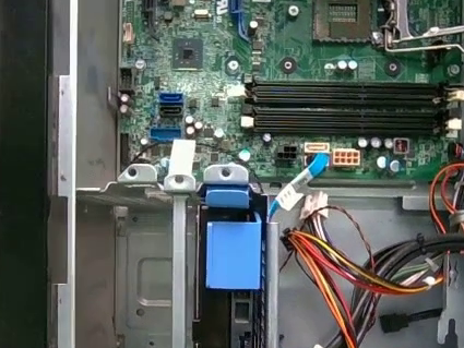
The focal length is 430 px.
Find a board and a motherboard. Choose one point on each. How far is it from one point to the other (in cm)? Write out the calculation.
Board: at (209, 80), depth ~ 30.5 cm
Motherboard: at (254, 59), depth ~ 30.5 cm
Gap in the image plane ~ 3.6 cm
Depth gap = 30.5 - 30.5 = 0.0 cm
Total distance = sqrt(gap in the image plane**2 + depth gap**2) = sqrt(3.6**2 + 0.0**2) = 3.6 cm
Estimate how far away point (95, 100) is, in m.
0.260
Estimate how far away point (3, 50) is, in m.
0.150
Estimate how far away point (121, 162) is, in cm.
30.6
